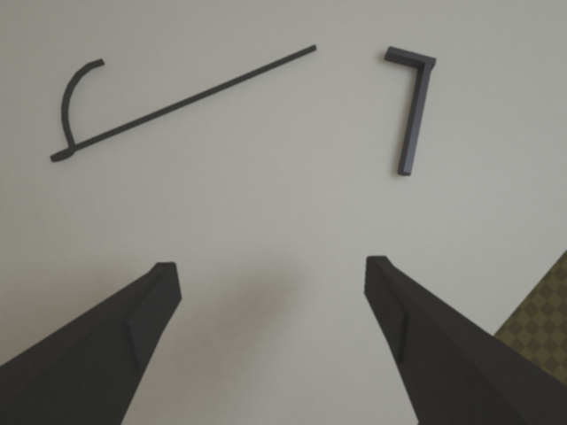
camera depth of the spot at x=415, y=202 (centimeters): 18.2
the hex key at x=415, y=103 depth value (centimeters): 18.0
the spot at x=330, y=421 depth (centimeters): 16.7
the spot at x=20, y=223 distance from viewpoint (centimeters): 16.8
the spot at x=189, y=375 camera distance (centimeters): 16.5
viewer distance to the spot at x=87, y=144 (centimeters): 17.1
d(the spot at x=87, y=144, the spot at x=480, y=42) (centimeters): 27.5
